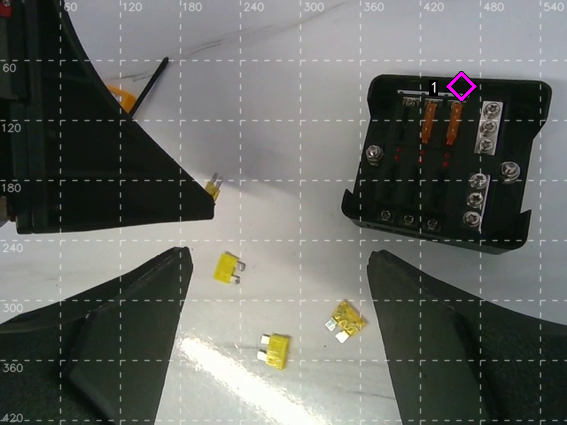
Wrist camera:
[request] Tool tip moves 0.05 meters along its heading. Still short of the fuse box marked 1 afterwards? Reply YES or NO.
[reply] YES
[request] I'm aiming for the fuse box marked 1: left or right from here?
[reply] right
